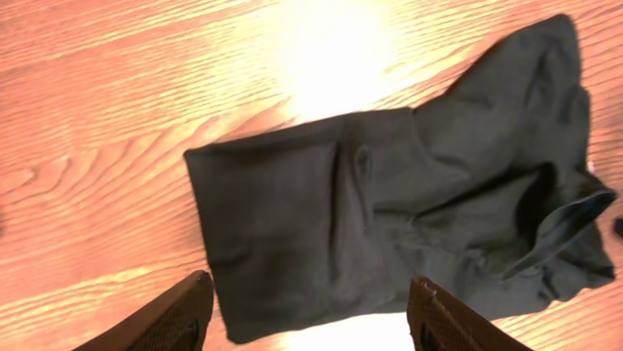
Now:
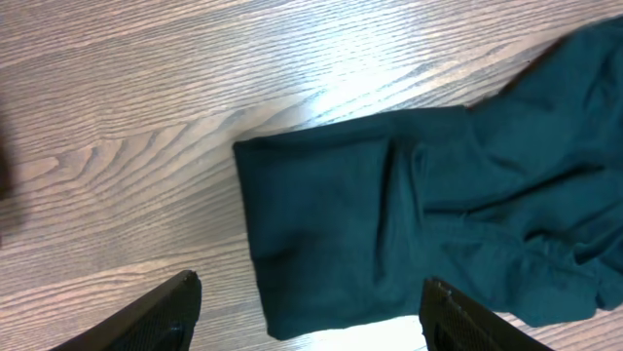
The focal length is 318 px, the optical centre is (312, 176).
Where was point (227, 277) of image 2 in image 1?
hidden
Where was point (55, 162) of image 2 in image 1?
[30, 174]
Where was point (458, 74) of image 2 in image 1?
[423, 75]
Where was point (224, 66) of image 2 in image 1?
[196, 74]
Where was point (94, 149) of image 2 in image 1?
[69, 160]
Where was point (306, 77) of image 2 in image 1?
[276, 82]
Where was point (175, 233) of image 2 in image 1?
[154, 240]
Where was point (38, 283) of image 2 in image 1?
[15, 297]
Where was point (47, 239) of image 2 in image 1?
[23, 252]
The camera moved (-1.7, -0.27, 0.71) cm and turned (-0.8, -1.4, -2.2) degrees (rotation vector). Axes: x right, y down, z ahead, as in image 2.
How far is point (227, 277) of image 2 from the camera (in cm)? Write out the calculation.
Same point in image 1: hidden, so can't triangulate
Estimated depth ≈ 32.8 cm
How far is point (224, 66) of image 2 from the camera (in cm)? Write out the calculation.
Same point in image 1: (196, 74)
Lens distortion: small
Without the rotation = (196, 74) rotated by (0.8, 1.4, 2.2) degrees = (208, 66)
Parallax in x = 208 - 224 = -16 px
Pixels from centre = 208 - 312 = -104 px
Depth = (focal length · move right - pixels from centre · move ahead) / parallax = (318 · (-1.7) - (-104) · 0.71) / (-16) = (-540.6 - (-73.84)) / (-16) = -466.76 / (-16) = 29.2 cm
